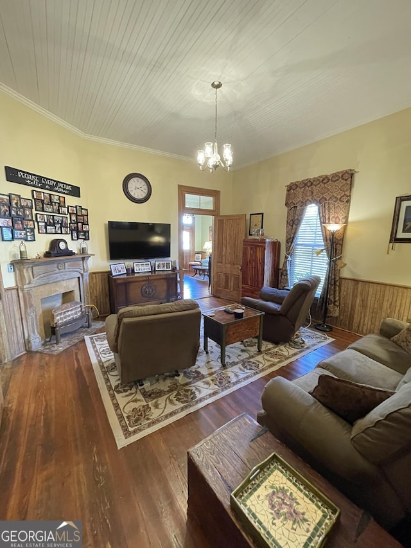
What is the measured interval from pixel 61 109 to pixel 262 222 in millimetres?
4272

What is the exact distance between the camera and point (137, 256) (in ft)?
16.1

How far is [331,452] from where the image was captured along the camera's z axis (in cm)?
112

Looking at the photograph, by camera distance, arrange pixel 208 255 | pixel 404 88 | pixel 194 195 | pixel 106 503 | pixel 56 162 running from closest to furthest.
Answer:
pixel 106 503, pixel 404 88, pixel 56 162, pixel 194 195, pixel 208 255

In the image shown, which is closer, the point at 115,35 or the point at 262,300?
the point at 115,35

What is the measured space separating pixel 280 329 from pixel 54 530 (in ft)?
9.70

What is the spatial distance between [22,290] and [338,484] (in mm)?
3798

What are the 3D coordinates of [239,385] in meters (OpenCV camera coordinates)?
(0.39, 1.25, 2.50)

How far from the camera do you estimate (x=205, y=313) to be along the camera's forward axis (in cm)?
313

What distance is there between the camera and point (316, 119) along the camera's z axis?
11.7ft

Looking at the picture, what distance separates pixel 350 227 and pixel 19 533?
16.2ft

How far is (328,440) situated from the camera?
115cm

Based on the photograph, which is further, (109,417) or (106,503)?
(109,417)

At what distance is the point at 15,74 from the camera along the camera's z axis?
2.56 metres

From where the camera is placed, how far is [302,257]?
4676 mm

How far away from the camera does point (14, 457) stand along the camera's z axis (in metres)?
1.66

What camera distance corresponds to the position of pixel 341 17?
188cm

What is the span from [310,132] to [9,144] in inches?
182

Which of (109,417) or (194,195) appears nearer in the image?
(109,417)

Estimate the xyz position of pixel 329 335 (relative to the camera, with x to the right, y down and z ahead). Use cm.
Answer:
(214, 105, 385)

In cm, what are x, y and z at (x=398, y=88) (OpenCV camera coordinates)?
(245, -235, 283)

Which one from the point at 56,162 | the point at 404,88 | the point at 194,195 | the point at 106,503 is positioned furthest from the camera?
the point at 194,195

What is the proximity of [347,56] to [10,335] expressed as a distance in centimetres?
507
